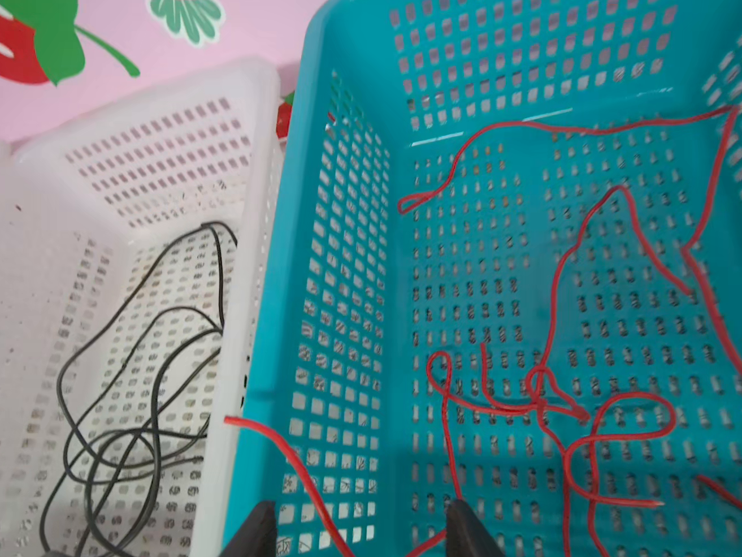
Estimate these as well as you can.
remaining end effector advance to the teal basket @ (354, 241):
16.2 cm
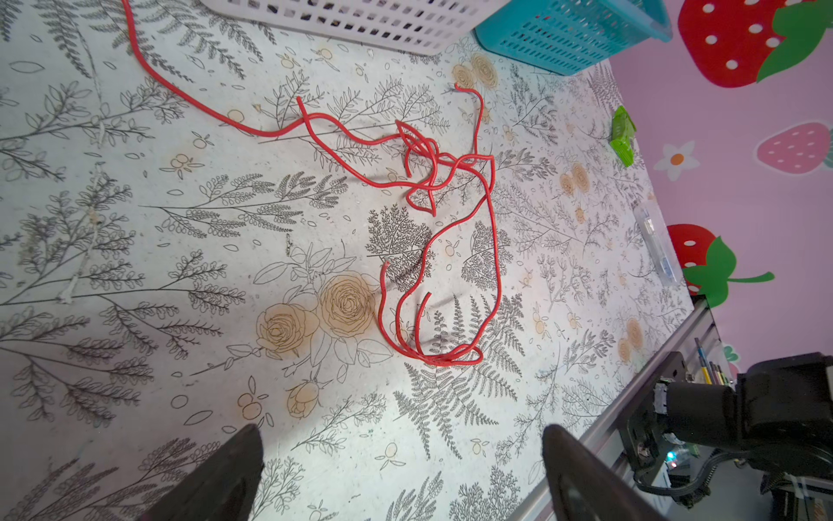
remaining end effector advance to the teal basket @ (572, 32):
31.0 cm
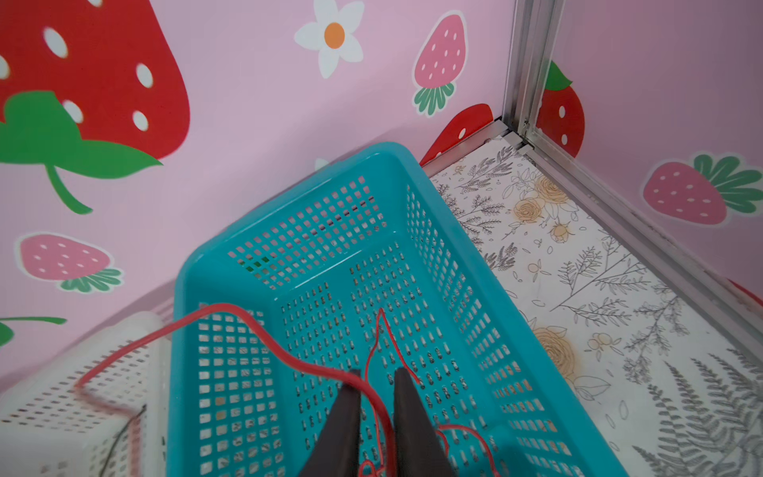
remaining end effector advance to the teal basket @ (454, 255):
11.2 cm
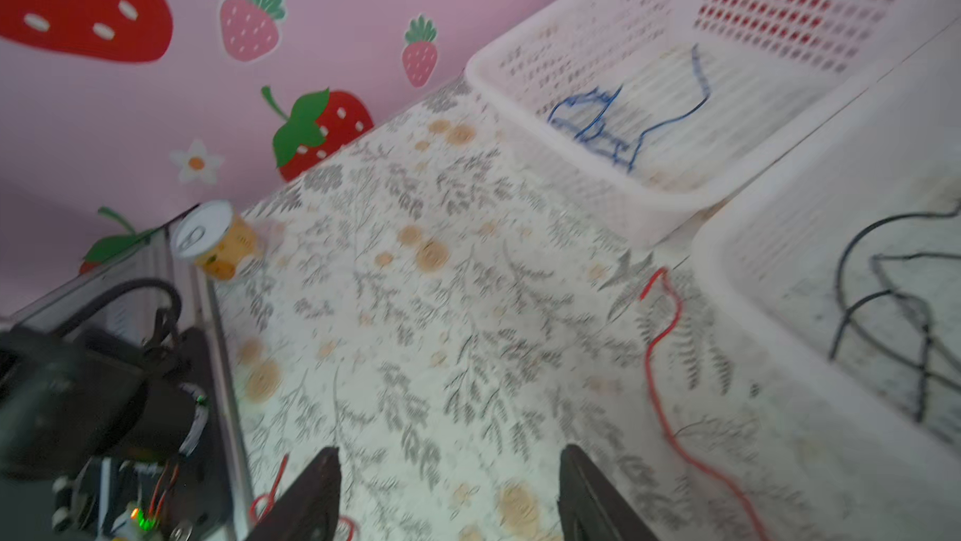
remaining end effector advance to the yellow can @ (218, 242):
28.8 cm
